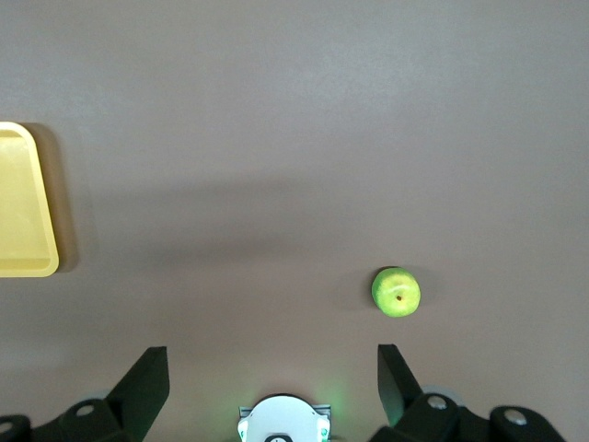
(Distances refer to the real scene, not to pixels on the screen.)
How far are the spot at pixel 214,237 and the spot at pixel 223,164 from each other? Looks like 5.1 inches.
what depth is the spot at pixel 13,155 at The depth is 23.2 inches.
Work out how far the spot at pixel 147,186 is from the camera's viewpoint. About 23.8 inches from the camera.
How far away does the spot at pixel 496,379 sit from the point where this was shot? I'd estimate 27.4 inches.
distance the spot at pixel 251,258 and the spot at pixel 496,379 roughly 21.2 inches
Find the distance between the spot at pixel 346,102 and the spot at pixel 147,186. My estimate is 14.1 inches.
